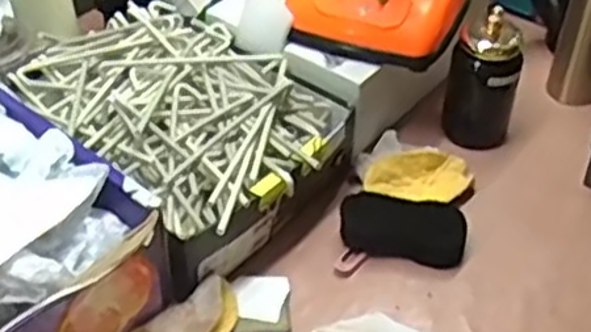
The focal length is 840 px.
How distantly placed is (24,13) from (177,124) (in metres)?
0.245

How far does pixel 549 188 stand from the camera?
36.96 inches

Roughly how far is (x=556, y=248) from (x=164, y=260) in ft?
1.299

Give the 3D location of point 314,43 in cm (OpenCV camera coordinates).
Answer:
(2.1, -13.3, 91.3)

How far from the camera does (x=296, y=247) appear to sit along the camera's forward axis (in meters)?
0.866

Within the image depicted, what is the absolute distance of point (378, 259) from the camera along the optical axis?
847 mm

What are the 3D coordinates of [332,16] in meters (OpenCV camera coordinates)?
(0.040, -0.161, 0.904)

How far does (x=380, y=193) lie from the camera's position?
2.885 feet

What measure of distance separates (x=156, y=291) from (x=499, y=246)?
348 millimetres

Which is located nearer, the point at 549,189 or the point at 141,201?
the point at 141,201

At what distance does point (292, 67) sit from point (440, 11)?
0.174 meters

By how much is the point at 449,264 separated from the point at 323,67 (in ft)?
0.808

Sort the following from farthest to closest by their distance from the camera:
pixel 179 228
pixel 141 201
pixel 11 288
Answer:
1. pixel 179 228
2. pixel 141 201
3. pixel 11 288

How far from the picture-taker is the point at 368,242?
855mm

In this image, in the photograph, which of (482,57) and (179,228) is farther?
(482,57)

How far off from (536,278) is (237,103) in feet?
1.139

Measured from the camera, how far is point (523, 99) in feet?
3.443

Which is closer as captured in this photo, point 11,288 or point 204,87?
point 11,288

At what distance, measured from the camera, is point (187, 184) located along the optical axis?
80.5 cm

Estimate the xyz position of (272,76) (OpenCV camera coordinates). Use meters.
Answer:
(-0.025, -0.098, 0.920)

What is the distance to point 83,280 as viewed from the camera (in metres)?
0.667

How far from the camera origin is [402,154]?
907 millimetres

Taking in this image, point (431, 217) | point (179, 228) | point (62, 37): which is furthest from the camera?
point (62, 37)
